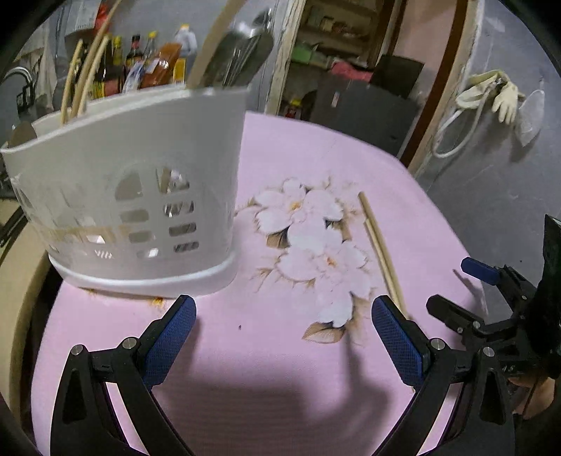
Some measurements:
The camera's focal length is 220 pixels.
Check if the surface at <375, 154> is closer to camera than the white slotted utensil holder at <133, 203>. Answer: no
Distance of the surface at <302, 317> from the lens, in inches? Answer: 5.7 inches, roughly.
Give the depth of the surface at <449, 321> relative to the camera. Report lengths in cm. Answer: Depth: 11.4 centimeters.
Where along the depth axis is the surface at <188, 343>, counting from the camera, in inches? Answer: 4.7 inches or so.
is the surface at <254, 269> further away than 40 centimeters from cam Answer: no
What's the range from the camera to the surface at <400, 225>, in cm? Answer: Around 25.3 centimeters.
